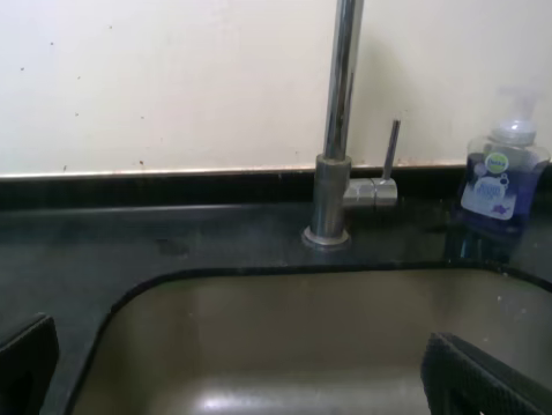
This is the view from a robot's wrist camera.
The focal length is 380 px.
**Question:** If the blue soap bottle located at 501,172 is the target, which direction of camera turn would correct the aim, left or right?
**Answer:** right

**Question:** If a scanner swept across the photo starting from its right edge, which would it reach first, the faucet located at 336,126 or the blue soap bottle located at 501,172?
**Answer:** the blue soap bottle

